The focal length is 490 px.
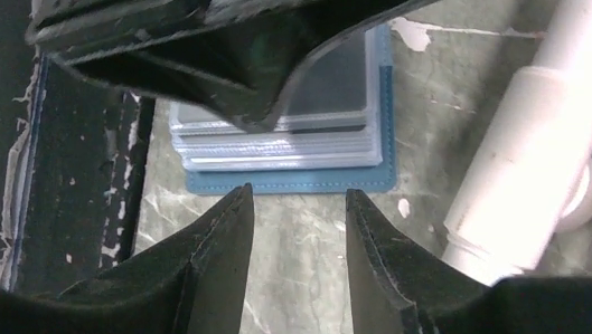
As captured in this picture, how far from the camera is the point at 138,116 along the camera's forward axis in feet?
0.85

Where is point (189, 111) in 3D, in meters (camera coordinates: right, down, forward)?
(-0.049, -0.026, 0.224)

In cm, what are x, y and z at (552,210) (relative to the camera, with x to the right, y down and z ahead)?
(8.3, 1.4, 15.5)

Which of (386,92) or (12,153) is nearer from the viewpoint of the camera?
(386,92)

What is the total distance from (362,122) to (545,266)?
0.333 ft

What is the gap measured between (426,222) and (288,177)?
0.222ft

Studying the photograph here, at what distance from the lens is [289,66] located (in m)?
0.13

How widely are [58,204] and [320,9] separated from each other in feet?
0.73

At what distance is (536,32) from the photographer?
0.681ft

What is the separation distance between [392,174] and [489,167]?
0.07m

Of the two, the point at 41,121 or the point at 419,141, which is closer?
the point at 419,141

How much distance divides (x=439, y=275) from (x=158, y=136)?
0.20 m

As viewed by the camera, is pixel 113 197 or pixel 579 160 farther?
pixel 113 197

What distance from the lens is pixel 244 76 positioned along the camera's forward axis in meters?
0.14

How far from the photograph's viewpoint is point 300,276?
23.7 centimetres

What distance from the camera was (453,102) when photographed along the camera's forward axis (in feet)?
0.71

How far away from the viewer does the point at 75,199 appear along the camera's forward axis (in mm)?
268

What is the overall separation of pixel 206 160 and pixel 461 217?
0.12m

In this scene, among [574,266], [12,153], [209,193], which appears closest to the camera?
[574,266]

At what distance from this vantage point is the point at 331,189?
229 millimetres

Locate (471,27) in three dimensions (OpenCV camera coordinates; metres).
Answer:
(0.080, -0.064, 0.215)

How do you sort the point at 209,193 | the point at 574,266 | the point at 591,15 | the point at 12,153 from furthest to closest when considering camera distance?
the point at 12,153 → the point at 209,193 → the point at 574,266 → the point at 591,15

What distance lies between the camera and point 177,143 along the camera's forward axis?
0.23m
